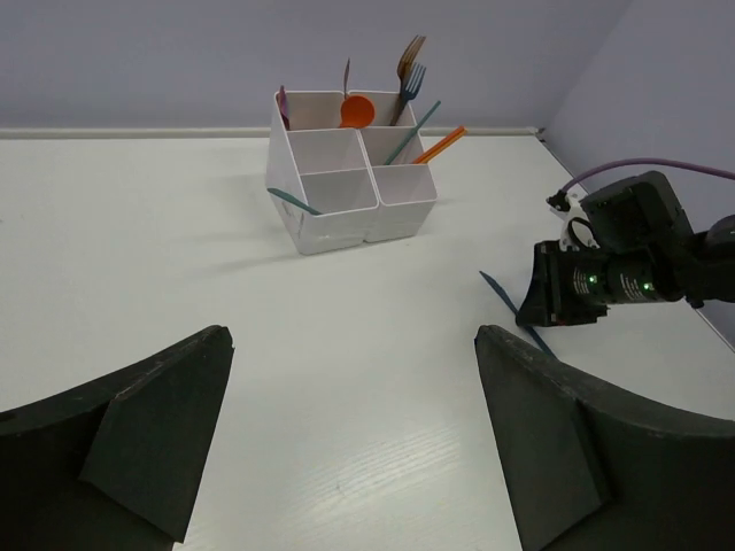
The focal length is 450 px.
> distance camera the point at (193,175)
591 mm.
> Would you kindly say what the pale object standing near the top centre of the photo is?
It is a white holder with several open compartments.
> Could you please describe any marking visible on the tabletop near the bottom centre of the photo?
There is a small dark mark on the pale surface, along with some faint streaks.
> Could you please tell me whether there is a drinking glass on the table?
No, there is no drinking glass on the table.
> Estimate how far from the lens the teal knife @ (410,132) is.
602 mm.
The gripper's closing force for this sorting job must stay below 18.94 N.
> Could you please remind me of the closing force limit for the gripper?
Below 18.94 N.
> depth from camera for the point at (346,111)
547 mm.
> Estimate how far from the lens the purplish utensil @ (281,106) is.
521 mm.
